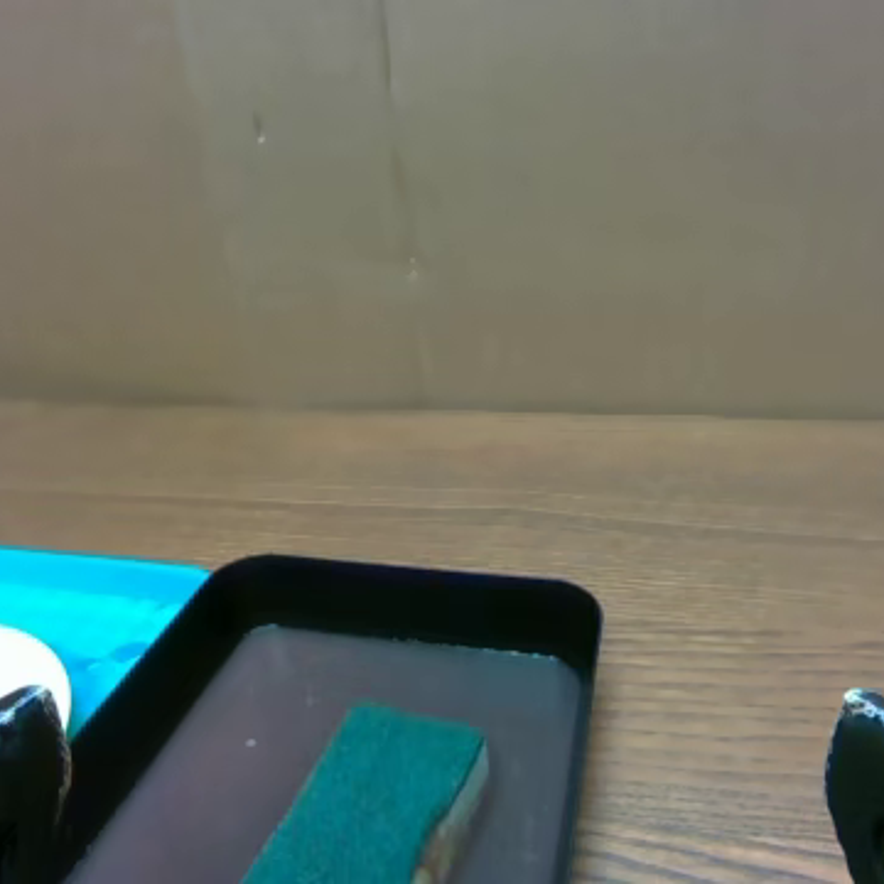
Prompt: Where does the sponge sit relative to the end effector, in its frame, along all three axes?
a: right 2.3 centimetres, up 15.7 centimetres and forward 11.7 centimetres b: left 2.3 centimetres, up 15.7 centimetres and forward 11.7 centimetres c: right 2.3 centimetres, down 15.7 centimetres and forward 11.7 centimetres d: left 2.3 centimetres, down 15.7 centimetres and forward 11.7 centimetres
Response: d

